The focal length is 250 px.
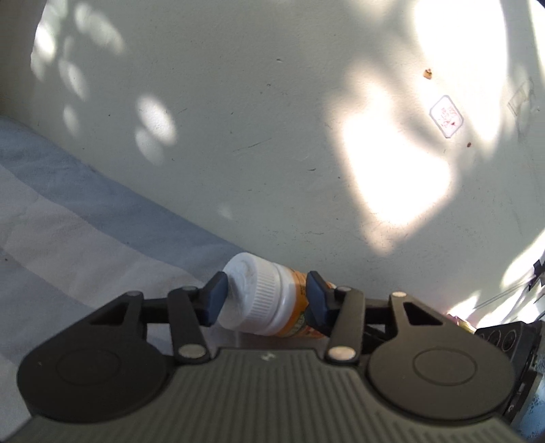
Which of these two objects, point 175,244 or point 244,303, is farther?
point 175,244

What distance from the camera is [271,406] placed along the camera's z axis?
0.140 feet

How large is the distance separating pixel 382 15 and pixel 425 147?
0.12 meters

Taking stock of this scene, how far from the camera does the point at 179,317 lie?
7.8 centimetres

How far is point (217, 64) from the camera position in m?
0.17

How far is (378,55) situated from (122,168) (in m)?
0.25

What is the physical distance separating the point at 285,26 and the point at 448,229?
0.896 feet

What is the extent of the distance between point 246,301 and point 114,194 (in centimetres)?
14.8

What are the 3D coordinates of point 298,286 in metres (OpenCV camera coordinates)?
(0.019, 0.039, 0.144)

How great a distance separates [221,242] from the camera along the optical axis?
0.765 ft

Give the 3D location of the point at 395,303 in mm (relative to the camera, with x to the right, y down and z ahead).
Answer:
(50, 33, 85)

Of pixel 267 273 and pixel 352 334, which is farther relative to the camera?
pixel 267 273

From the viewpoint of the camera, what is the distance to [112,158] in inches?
8.53

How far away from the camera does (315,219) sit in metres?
0.25

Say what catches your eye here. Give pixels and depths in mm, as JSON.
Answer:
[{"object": "pale scuffed wall", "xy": [272, 119], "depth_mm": 192}, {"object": "orange-labelled bottle", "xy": [253, 290], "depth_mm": 131}, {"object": "small sticker", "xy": [446, 115], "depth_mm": 169}]

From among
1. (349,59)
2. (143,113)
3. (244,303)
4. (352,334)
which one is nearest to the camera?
(352,334)

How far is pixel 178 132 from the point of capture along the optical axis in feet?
0.66

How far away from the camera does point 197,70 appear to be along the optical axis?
167mm
